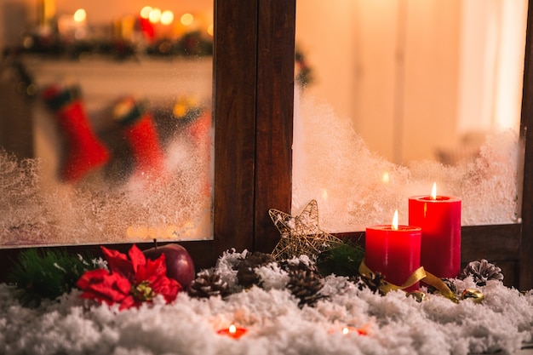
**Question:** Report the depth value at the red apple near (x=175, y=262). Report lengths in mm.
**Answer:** The red apple near (x=175, y=262) sits about 1332 mm away.

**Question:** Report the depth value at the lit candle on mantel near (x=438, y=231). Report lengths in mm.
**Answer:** The lit candle on mantel near (x=438, y=231) sits about 1484 mm away.

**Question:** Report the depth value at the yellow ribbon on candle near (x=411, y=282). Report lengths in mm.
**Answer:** The yellow ribbon on candle near (x=411, y=282) sits about 1413 mm away.

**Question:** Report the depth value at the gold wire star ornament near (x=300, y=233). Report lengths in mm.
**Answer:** The gold wire star ornament near (x=300, y=233) sits about 1510 mm away.

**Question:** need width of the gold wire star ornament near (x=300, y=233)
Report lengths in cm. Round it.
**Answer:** Roughly 10 cm.

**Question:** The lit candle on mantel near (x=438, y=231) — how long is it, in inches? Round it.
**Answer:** Roughly 5 in at its longest.

